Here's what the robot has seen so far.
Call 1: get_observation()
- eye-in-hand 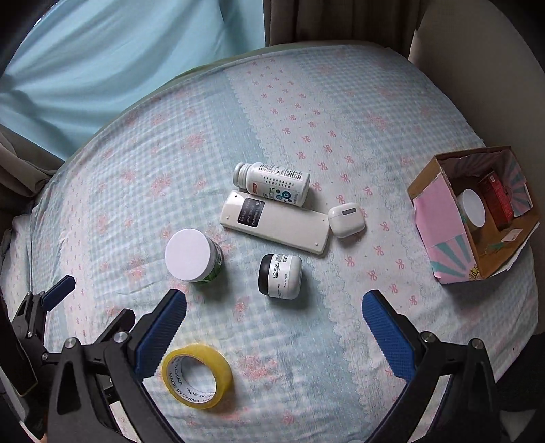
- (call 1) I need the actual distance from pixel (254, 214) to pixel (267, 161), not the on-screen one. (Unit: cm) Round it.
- 10cm
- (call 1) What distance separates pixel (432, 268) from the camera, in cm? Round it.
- 25cm
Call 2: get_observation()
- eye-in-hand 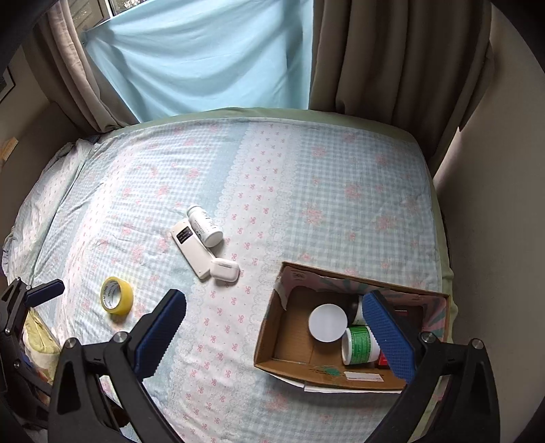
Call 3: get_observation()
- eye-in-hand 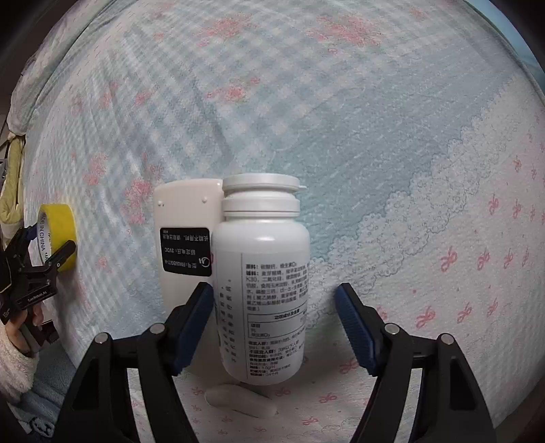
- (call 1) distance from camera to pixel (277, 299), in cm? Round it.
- 27cm
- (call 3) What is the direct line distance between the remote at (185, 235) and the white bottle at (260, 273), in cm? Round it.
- 6cm
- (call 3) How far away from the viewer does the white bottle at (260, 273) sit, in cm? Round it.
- 10cm
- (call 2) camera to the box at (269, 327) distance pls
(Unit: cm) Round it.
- 31cm
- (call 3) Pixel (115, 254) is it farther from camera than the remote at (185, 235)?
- yes
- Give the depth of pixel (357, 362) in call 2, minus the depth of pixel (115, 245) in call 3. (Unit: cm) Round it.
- 11cm
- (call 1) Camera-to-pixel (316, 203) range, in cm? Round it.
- 31cm
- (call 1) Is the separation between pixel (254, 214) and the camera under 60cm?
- yes
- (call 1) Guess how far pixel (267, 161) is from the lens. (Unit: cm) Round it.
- 33cm
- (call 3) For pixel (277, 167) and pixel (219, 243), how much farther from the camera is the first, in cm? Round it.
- 3cm
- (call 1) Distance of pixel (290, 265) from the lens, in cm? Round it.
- 24cm
